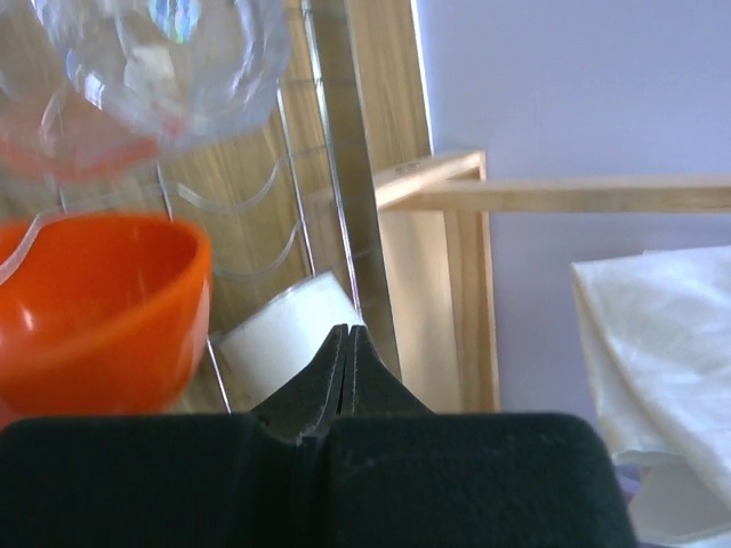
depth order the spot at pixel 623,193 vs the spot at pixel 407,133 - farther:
the spot at pixel 407,133
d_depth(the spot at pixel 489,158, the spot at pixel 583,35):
86 mm
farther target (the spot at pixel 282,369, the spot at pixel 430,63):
the spot at pixel 430,63
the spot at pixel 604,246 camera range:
442 mm
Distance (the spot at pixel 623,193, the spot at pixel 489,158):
201 mm
